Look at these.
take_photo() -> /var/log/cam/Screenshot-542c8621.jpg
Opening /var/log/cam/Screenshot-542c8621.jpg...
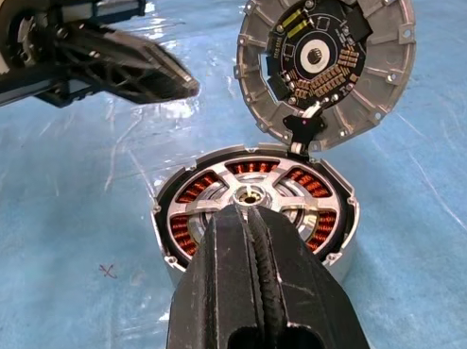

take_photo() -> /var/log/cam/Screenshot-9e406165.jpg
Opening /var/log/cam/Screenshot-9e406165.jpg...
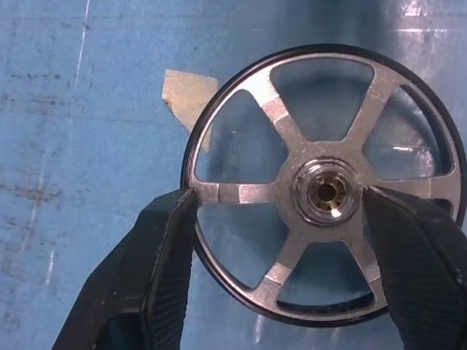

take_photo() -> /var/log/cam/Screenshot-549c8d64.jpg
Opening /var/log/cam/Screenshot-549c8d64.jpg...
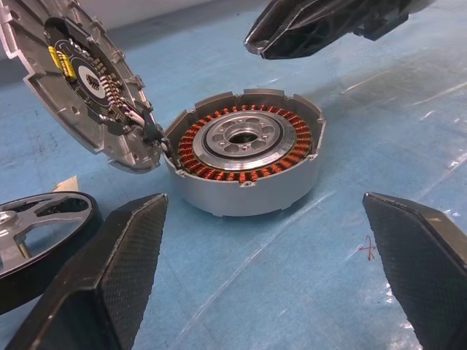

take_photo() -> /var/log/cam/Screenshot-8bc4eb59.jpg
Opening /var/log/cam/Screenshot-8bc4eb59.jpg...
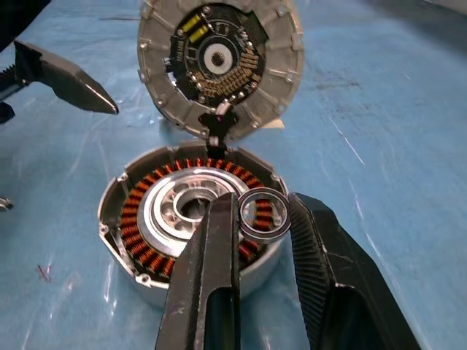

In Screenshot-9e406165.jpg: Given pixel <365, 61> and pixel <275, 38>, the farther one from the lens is pixel <275, 38>.
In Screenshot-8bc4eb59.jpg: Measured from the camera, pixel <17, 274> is 15.6cm away.
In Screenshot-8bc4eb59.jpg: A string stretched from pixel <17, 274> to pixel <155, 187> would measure 8.9cm.
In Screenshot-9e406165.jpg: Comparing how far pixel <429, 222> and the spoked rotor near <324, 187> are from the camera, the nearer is pixel <429, 222>.
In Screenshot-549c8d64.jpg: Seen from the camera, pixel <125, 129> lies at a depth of 13.9cm.
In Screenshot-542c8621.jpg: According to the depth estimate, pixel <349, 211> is 17.0cm from the camera.
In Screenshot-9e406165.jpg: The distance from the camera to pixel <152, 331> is 6.5cm.
